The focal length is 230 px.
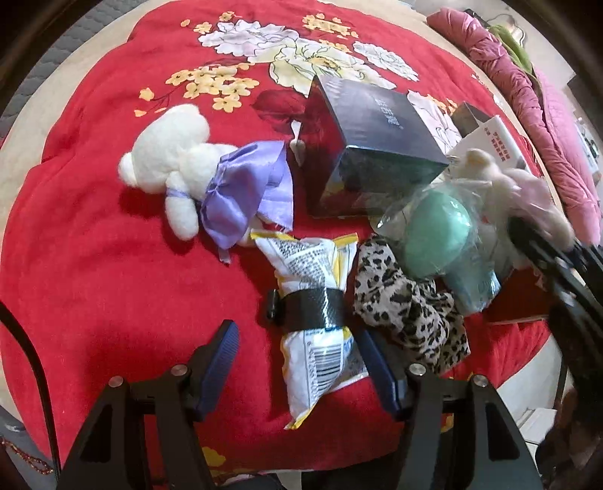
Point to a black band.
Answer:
[316,301]

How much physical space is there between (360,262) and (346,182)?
4.9cm

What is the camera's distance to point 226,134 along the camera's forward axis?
0.145 m

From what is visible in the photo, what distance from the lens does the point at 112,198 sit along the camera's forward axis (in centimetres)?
11.3

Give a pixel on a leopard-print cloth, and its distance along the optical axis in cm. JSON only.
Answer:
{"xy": [407, 305], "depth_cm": 9.5}

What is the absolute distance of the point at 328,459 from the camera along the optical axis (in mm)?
108

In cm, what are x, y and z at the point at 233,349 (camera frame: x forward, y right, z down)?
(10.4, -3.2, 4.2)

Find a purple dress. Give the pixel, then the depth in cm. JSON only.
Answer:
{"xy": [242, 188], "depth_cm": 10.7}

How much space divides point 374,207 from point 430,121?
0.166m

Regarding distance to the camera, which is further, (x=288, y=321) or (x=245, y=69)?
(x=245, y=69)

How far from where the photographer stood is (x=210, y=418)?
0.098 m

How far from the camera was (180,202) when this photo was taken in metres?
0.107

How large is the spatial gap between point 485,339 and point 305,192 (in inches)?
7.94

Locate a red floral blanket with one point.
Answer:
[94, 264]

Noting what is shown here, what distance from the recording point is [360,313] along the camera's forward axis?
0.344 feet

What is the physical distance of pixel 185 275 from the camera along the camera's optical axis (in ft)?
0.405

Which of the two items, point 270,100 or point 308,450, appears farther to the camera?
point 270,100

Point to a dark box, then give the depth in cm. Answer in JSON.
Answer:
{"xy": [369, 150], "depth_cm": 9.7}

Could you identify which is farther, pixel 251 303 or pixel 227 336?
pixel 251 303

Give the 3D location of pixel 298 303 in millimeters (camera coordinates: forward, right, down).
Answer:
(106, 0, 18)

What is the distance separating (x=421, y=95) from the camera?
21.7cm

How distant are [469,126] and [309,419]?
1.182ft
